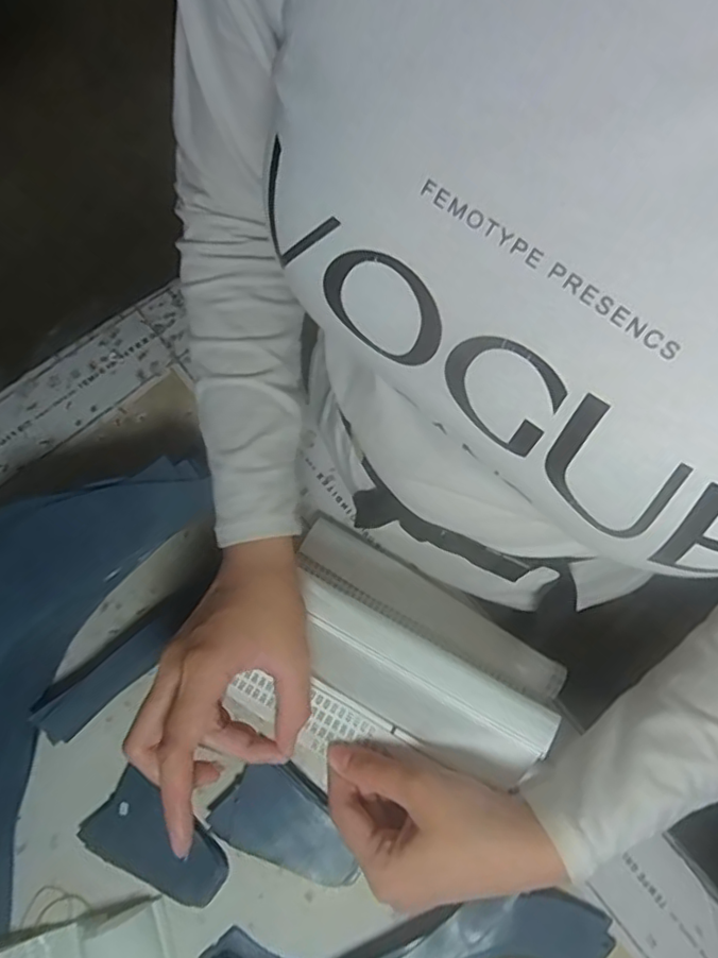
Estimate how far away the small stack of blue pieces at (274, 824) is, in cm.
42.7
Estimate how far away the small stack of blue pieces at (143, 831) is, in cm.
43.0
